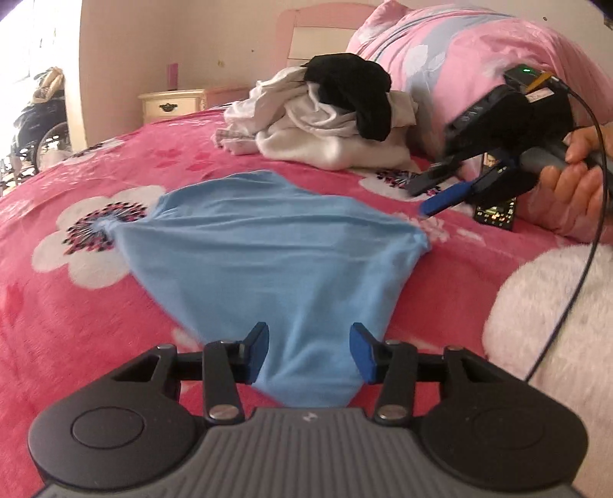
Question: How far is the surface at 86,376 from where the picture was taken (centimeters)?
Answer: about 13.7 cm

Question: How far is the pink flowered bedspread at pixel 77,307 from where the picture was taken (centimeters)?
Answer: about 17.8 cm

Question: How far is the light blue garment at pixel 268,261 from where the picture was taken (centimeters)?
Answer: about 21.6 cm

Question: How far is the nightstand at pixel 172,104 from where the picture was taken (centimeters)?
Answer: about 121.3 cm

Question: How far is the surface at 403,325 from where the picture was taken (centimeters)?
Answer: about 20.3 cm

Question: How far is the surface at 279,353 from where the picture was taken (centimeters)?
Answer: about 15.7 cm

